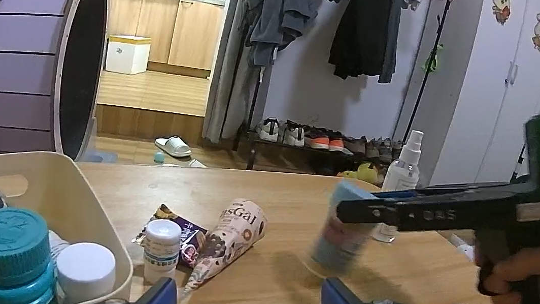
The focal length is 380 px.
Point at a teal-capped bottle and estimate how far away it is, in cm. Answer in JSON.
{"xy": [8, 257], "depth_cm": 13.7}
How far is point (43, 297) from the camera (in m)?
0.16
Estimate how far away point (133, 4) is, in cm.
299.3
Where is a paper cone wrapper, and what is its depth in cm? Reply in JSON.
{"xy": [232, 242], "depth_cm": 31.3}
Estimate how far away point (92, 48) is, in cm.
148.4
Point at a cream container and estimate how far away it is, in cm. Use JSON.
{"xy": [1, 160], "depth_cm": 26.8}
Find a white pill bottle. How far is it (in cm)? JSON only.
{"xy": [162, 249], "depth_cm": 26.7}
